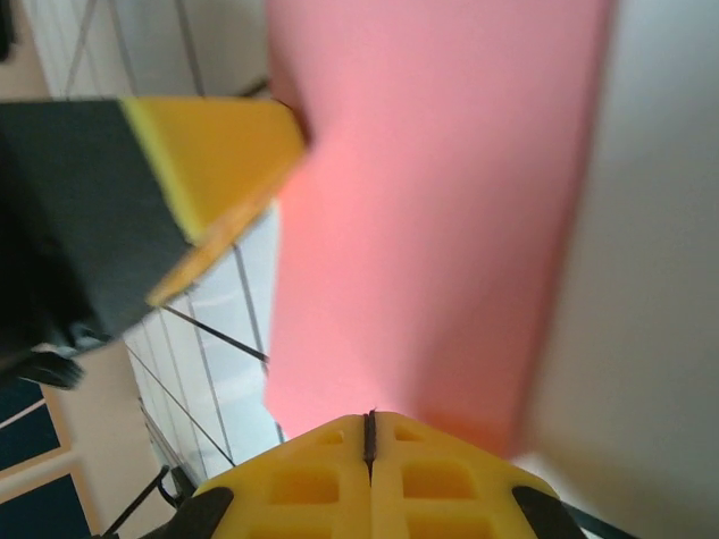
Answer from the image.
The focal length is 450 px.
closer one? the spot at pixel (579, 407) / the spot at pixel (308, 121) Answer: the spot at pixel (579, 407)
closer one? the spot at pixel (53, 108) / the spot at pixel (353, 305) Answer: the spot at pixel (53, 108)
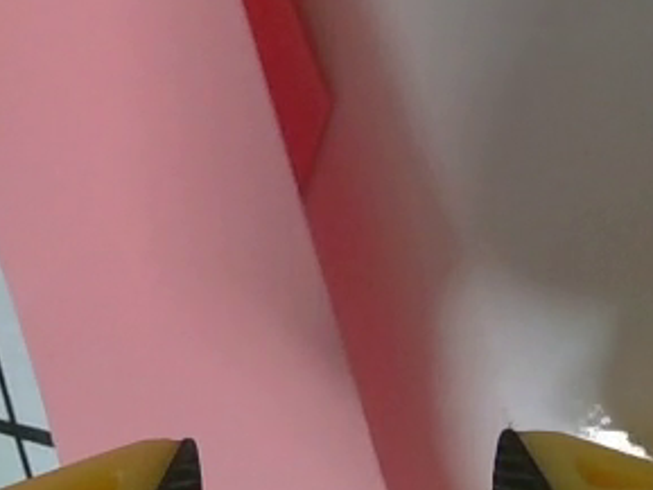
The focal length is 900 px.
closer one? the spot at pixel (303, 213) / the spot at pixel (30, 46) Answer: the spot at pixel (303, 213)
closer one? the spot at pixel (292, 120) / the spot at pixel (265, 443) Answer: the spot at pixel (292, 120)
